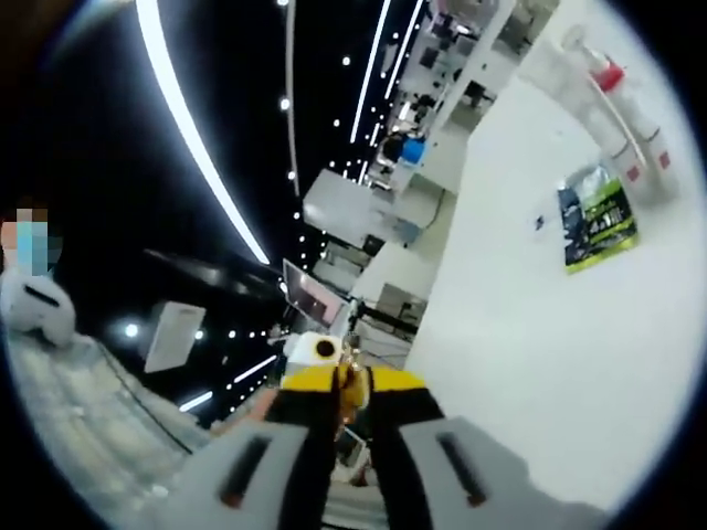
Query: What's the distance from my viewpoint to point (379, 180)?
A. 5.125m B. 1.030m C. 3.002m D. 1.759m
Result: A
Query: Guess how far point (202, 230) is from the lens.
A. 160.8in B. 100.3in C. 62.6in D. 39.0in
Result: B
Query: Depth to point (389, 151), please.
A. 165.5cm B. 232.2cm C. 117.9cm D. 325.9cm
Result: D
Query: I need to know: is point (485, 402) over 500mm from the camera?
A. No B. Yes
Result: A
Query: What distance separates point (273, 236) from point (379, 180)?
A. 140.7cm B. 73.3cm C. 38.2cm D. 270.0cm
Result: D
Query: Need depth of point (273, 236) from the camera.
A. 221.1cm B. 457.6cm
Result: B
